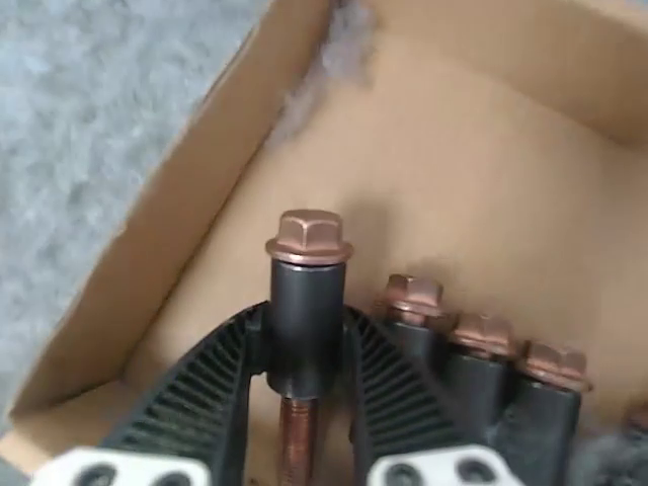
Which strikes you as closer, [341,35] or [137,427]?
[137,427]

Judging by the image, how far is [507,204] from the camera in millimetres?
151

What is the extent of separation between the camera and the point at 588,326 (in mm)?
143

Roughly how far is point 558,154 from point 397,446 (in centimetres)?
11.6

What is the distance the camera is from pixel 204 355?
0.335ft

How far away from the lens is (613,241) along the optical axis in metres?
0.147

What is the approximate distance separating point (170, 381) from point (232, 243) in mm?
66

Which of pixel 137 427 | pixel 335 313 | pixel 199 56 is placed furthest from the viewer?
pixel 199 56

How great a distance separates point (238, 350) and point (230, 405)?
0.057ft

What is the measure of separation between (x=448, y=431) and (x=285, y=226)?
0.191 ft

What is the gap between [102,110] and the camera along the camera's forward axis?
16.4 centimetres

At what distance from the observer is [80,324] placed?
0.384 feet

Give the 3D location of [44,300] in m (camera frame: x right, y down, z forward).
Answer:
(-0.097, 0.019, 0.152)

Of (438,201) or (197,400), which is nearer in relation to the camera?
(197,400)

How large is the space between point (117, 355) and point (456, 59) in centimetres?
14.8

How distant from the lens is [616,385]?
13.8cm

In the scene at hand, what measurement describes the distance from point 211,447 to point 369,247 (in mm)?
86

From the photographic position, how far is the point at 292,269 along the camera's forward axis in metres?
0.109

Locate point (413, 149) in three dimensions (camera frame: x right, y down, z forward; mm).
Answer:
(27, -32, 156)

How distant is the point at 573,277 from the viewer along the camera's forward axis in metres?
0.146

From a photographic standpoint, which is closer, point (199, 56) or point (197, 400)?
point (197, 400)

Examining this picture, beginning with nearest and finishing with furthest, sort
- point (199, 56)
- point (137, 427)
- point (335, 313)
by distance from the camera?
point (137, 427)
point (335, 313)
point (199, 56)

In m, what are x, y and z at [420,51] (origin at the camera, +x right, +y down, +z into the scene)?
(0.030, -0.067, 0.160)
